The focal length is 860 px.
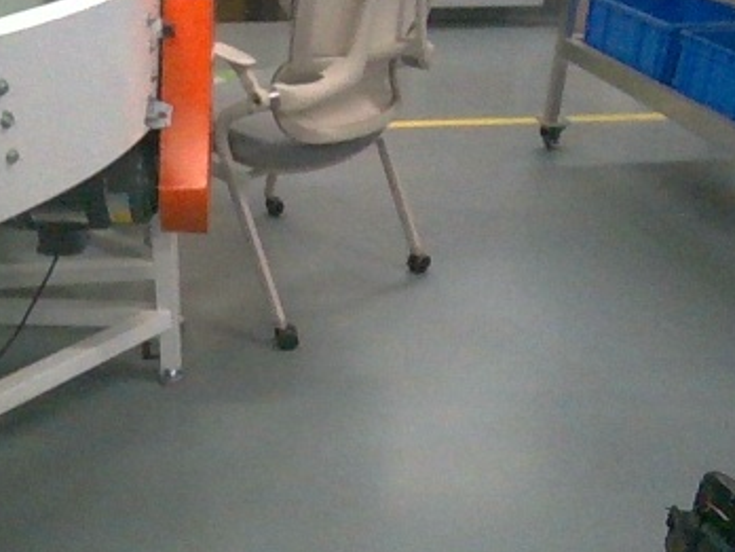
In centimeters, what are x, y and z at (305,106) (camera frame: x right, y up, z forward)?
(-12.6, 33.5, 170.9)

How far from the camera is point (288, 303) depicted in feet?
6.859

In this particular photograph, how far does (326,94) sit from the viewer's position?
170.9 cm

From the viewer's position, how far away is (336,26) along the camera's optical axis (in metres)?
1.684

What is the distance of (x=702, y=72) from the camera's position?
2348mm

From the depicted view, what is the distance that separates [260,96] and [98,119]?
523mm

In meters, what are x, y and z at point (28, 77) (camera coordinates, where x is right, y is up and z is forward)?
(-0.424, 0.250, 1.039)

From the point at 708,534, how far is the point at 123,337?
5.333 ft

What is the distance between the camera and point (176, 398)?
5.686 ft

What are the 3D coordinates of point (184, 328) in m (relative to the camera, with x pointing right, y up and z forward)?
(-0.427, -0.124, 1.966)

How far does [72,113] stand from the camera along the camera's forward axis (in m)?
1.130

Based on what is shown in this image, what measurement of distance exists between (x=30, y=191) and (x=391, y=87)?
1080mm

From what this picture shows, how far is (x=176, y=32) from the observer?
1.401 m

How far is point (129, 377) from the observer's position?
1790 mm

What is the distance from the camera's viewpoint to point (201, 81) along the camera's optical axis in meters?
1.406
